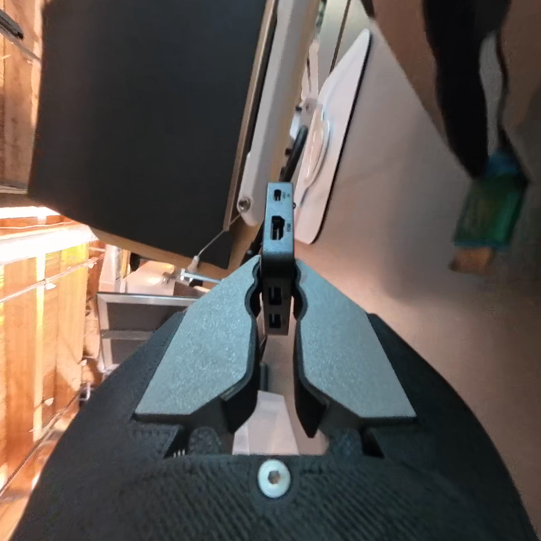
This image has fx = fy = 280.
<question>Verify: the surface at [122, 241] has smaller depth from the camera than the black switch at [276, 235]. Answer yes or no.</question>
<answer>no</answer>
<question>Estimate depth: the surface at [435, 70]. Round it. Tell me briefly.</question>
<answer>The depth is 0.09 metres.</answer>
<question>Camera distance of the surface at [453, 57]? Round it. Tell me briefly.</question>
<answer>That's 0.09 metres.</answer>
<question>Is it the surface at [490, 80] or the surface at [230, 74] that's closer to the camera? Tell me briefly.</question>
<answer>The nearer one is the surface at [490, 80].</answer>
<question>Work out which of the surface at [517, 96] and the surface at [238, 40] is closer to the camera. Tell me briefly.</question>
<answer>Looks like the surface at [517, 96].</answer>
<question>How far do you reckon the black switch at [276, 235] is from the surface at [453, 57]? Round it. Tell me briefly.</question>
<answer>About 0.08 metres.</answer>
